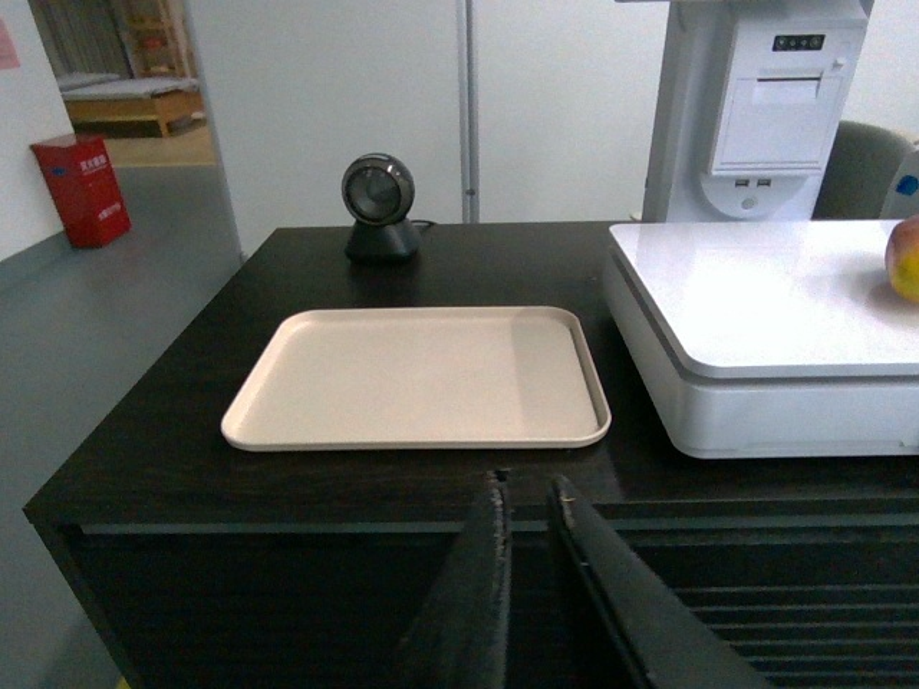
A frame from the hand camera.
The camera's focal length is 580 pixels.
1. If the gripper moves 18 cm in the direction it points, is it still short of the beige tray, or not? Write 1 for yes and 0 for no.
1
